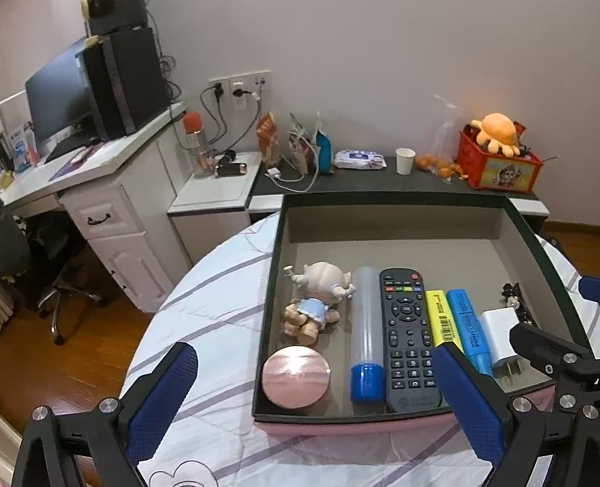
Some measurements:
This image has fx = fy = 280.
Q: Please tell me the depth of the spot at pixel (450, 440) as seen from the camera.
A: 6.3 inches
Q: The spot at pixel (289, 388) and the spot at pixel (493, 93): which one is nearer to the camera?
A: the spot at pixel (289, 388)
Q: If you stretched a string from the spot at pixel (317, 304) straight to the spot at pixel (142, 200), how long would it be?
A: 30.9 inches
